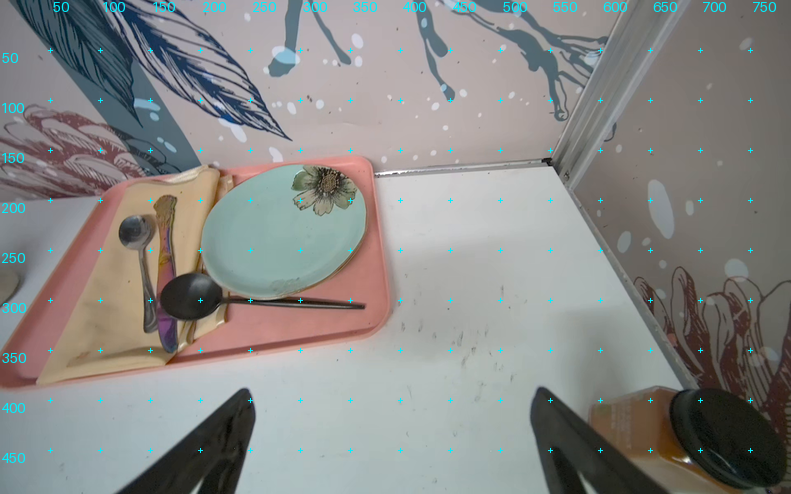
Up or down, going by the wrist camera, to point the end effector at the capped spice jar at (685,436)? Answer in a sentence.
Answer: Move down in the image.
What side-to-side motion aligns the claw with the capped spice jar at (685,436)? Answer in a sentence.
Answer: That's 160mm right.
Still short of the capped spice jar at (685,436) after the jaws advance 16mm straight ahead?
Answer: yes
